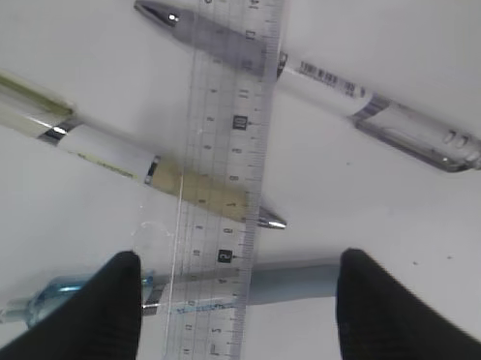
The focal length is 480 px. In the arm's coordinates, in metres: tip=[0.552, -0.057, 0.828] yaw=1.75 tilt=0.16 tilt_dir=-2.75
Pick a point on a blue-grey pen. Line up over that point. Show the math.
Blue-grey pen: at (211, 293)
Where the gripper would land: (242, 219)
Error right in the image ≈ -0.011 m
Error up in the image ≈ -0.029 m
Image right, in the arm's axes = (cos(yaw), sin(yaw)) = (cos(1.75), sin(1.75)) = (-0.178, 0.984)
Image up, in the arm's axes = (-sin(yaw), cos(yaw)) = (-0.984, -0.178)
Move = error right * image right + error up * image up = -0.011 * (-0.178, 0.984) + (-0.029) * (-0.984, -0.178) = (0.030, -0.006) m
Goal = tip + move = (0.552, -0.057) + (0.030, -0.006) = (0.582, -0.063) m
Distance to move = sqrt(0.030^2 + (-0.006)^2) = 0.031 m
Lined up to begin with (within 0.02 m)? 0.031 >= 0.02, so no
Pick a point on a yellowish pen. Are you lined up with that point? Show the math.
Yellowish pen: at (105, 151)
Where the gripper would land: (242, 219)
Error right in the image ≈ -0.048 m
Error up in the image ≈ 0.024 m
Image right, in the arm's axes = (cos(yaw), sin(yaw)) = (cos(1.75), sin(1.75)) = (-0.178, 0.984)
Image up, in the arm's axes = (-sin(yaw), cos(yaw)) = (-0.984, -0.178)
Move = error right * image right + error up * image up = -0.048 * (-0.178, 0.984) + 0.024 * (-0.984, -0.178) = (-0.015, -0.052) m
Goal = tip + move = (0.552, -0.057) + (-0.015, -0.052) = (0.537, -0.109) m
Distance to move = sqrt((-0.015)^2 + (-0.052)^2) = 0.054 m
Lined up (within 0.02 m)? 0.054 >= 0.02, so no
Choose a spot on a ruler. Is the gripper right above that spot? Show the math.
Ruler: at (225, 175)
Where the gripper would land: (242, 219)
Error right in the image ≈ -0.006 m
Error up in the image ≈ 0.015 m
Image right, in the arm's axes = (cos(yaw), sin(yaw)) = (cos(1.75), sin(1.75)) = (-0.178, 0.984)
Image up, in the arm's axes = (-sin(yaw), cos(yaw)) = (-0.984, -0.178)
Move = error right * image right + error up * image up = -0.006 * (-0.178, 0.984) + 0.015 * (-0.984, -0.178) = (-0.014, -0.009) m
Goal = tip + move = (0.552, -0.057) + (-0.014, -0.009) = (0.538, -0.066) m
Distance to move = sqrt((-0.014)^2 + (-0.009)^2) = 0.017 m
Lined up (within 0.02 m)? 0.017 < 0.02, so yes
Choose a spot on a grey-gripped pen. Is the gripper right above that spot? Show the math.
Grey-gripped pen: at (327, 88)
Where the gripper would land: (242, 219)
Error right in the image ≈ 0.028 m
Error up in the image ≈ 0.046 m
Image right, in the arm's axes = (cos(yaw), sin(yaw)) = (cos(1.75), sin(1.75)) = (-0.178, 0.984)
Image up, in the arm's axes = (-sin(yaw), cos(yaw)) = (-0.984, -0.178)
Move = error right * image right + error up * image up = 0.028 * (-0.178, 0.984) + 0.046 * (-0.984, -0.178) = (-0.050, 0.019) m
Goal = tip + move = (0.552, -0.057) + (-0.050, 0.019) = (0.502, -0.038) m
Distance to move = sqrt((-0.050)^2 + 0.019^2) = 0.053 m
Lined up (within 0.02 m)? 0.053 >= 0.02, so no
